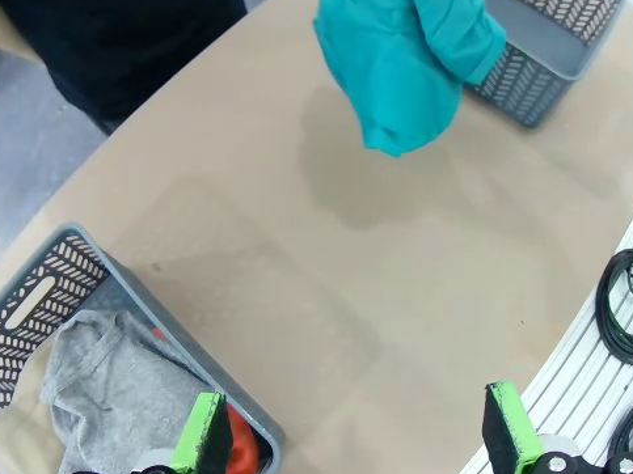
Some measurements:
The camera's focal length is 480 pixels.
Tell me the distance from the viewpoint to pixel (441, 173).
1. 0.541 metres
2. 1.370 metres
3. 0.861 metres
1
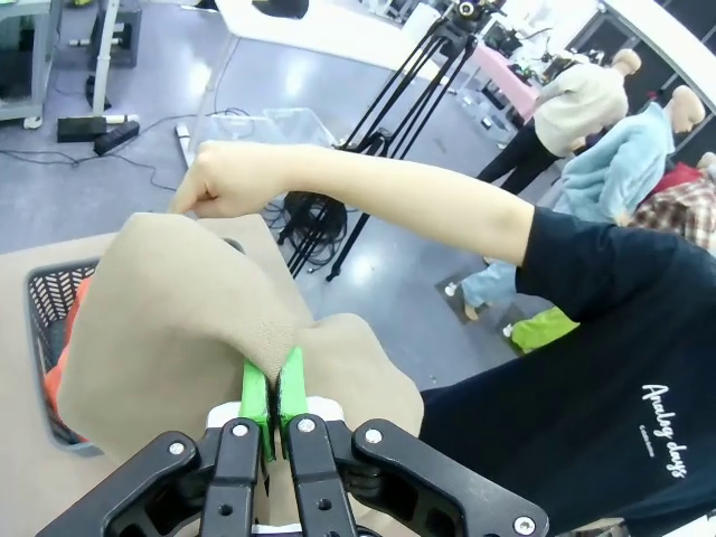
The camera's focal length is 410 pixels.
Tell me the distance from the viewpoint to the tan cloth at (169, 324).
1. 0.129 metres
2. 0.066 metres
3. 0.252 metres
1
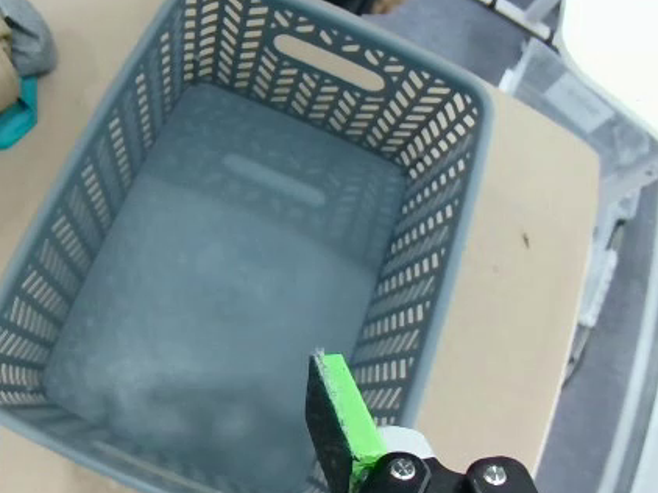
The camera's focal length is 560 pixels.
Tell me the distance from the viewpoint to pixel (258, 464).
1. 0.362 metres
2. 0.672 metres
1
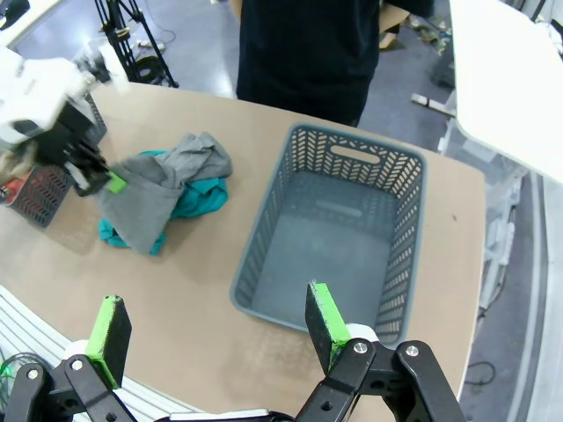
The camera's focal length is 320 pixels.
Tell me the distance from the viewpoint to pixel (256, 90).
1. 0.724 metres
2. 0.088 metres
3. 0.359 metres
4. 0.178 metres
1
